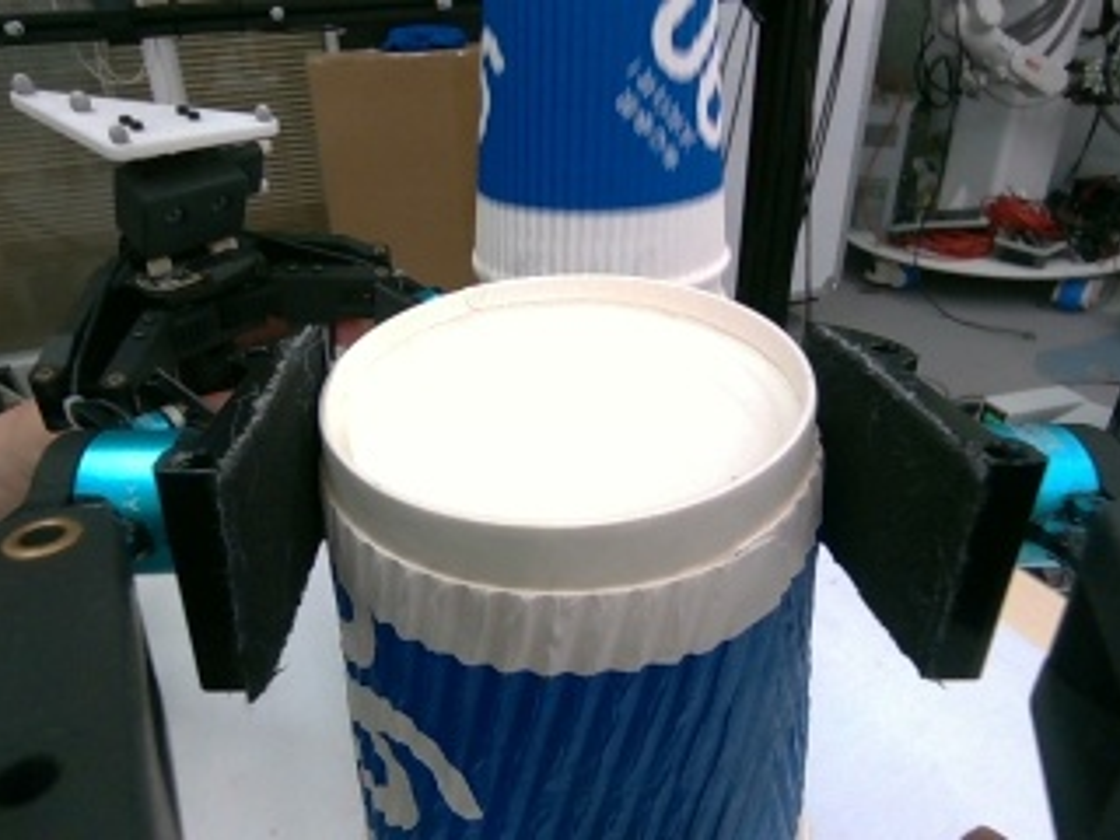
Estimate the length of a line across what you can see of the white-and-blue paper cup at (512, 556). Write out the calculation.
True span ~ 5.5 cm
Opposite edges: (330, 556), (806, 556)
Span in pixels = 806 - 330 = 476 px
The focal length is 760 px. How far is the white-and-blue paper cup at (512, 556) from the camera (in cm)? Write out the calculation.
Depth = focal length * true span / span in pixels = 760 * 5.5 / 476 = 8.8 cm
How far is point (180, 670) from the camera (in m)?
0.46
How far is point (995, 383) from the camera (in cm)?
212.3
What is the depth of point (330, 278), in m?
0.30
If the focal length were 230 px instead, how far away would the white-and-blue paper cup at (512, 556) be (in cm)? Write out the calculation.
Depth = focal length * true span / span in pixels = 230 * 5.5 / 476 = 2.7 cm
